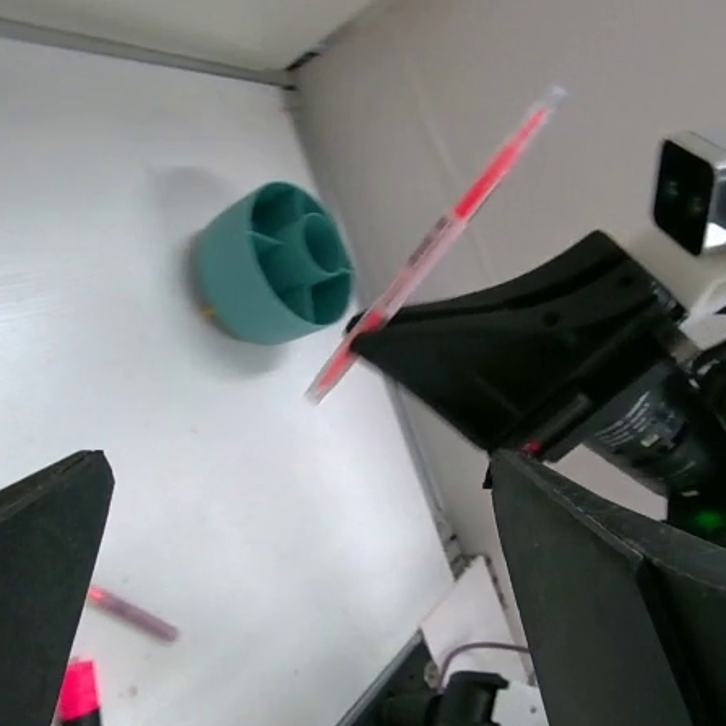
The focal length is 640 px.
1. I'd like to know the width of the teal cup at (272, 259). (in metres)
0.147
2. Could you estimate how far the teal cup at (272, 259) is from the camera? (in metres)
0.601
